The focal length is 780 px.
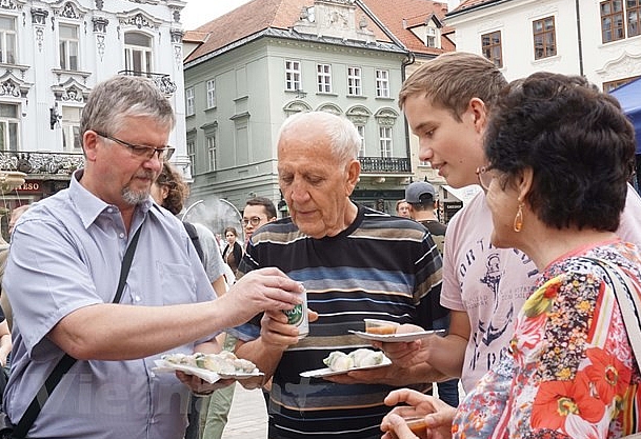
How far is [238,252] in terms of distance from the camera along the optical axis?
820cm

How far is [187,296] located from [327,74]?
31595 millimetres

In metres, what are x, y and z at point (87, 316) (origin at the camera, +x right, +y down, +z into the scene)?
(-0.64, 0.27, 2.14)

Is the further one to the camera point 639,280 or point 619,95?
point 619,95

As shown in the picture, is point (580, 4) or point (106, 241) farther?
point (580, 4)

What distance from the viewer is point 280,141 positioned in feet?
8.90

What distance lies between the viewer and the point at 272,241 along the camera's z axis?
9.47 ft

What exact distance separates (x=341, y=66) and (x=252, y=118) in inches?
188

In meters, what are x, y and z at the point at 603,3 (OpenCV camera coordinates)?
(9.91, -7.55, 27.25)

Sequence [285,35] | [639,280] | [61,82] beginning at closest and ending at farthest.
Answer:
[639,280]
[61,82]
[285,35]

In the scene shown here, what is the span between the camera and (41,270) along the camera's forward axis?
2235mm

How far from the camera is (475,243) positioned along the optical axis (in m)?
2.42

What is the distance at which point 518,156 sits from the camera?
5.34 feet

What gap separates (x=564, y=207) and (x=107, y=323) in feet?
4.10

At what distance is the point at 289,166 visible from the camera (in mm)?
2643

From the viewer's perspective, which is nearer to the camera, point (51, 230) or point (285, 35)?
point (51, 230)

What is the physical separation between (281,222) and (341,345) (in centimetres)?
53

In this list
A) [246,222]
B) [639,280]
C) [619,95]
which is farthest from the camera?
[246,222]

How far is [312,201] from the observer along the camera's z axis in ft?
8.74

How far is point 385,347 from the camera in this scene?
2449mm

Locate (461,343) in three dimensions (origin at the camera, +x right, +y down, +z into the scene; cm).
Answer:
(48, 42, 266)

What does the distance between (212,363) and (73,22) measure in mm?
26540

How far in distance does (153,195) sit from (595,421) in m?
3.88
